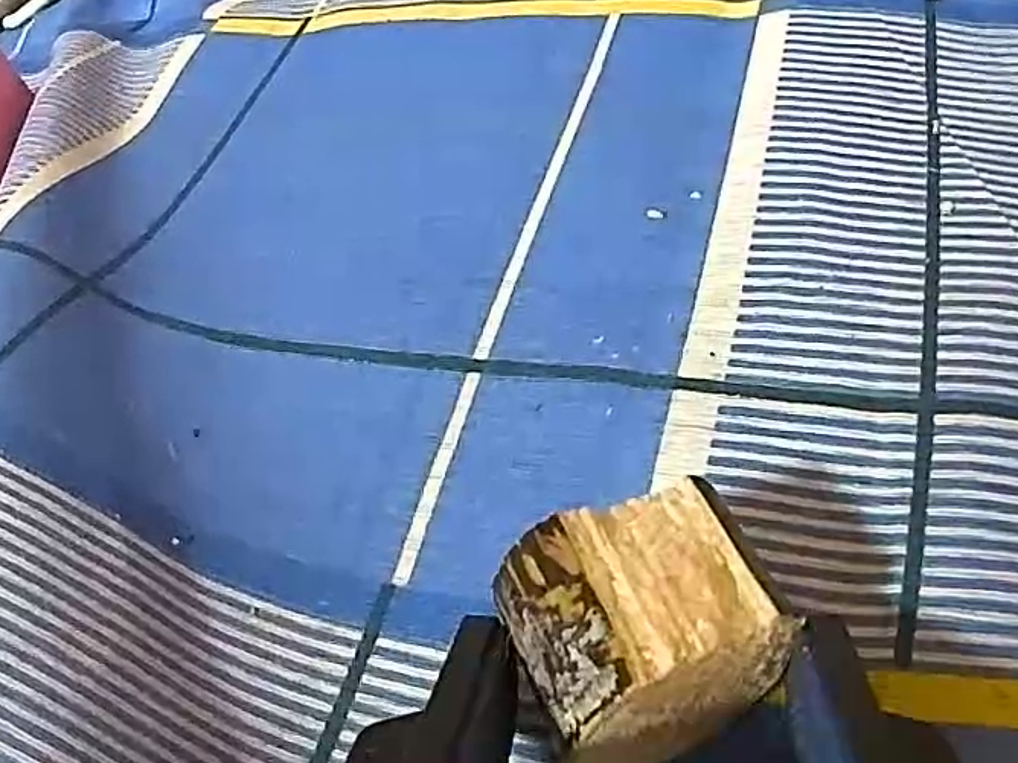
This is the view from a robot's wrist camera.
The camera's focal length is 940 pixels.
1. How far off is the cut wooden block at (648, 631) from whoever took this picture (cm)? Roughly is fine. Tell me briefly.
About 10 centimeters.
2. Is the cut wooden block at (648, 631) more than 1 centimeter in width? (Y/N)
Y.
